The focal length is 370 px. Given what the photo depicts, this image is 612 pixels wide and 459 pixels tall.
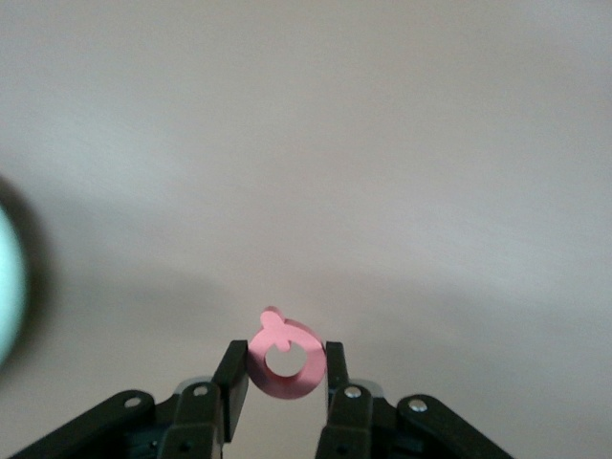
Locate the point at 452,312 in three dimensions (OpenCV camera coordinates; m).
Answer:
(0.117, 0.064, 0.300)

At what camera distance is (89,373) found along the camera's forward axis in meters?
0.281

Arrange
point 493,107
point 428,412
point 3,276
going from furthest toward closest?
point 493,107, point 3,276, point 428,412

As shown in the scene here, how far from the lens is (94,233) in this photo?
0.281 m

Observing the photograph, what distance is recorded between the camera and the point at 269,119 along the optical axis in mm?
289

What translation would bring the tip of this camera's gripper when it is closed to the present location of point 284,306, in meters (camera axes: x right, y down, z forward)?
(-0.009, -0.005, 0.126)

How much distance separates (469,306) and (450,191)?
95 millimetres

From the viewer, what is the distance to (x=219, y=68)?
0.941 ft

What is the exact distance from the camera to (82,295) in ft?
0.919

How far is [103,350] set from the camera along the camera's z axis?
0.282 metres

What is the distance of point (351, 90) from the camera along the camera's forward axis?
29.3 cm

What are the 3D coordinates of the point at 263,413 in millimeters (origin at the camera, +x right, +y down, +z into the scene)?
(-36, 142, 290)

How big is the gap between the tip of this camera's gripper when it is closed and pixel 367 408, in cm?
6.2

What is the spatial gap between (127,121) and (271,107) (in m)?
0.110

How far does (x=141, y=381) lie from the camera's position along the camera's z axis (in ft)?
0.931

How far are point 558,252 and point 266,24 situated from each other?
0.301 metres

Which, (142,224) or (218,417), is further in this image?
(142,224)

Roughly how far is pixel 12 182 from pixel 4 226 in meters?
0.043

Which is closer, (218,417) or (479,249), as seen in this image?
(218,417)

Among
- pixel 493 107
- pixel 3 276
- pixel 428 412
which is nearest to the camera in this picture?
pixel 428 412

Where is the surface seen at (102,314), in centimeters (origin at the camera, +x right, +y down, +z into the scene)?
(-15.8, 6.2, 28.1)

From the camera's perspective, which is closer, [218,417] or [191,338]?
[218,417]

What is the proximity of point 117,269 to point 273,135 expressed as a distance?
0.158 meters

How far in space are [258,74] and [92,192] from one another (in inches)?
6.18

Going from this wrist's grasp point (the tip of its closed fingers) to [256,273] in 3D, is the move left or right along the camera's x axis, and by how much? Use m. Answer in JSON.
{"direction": "left", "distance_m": 0.030}

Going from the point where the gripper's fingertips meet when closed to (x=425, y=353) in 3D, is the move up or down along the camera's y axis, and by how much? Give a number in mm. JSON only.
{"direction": "down", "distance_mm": 35}

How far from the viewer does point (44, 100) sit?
27.8 centimetres
